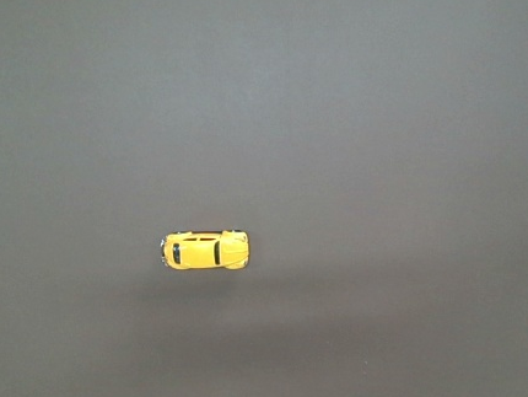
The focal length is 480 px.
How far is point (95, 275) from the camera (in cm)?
61.9
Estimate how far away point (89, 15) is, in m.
0.558
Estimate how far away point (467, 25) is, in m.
0.572
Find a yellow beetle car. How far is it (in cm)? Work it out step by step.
Position in the image: (192, 250)
Endpoints: (161, 251), (248, 249)
Size in pixels = √((248 − 161)² + (251 − 249)²) = 87 px
Real size ≈ 10.8 cm
Distance = focal length × real size ÷ size in pixels = 480 × 10.8 ÷ 87 = 59.6 cm
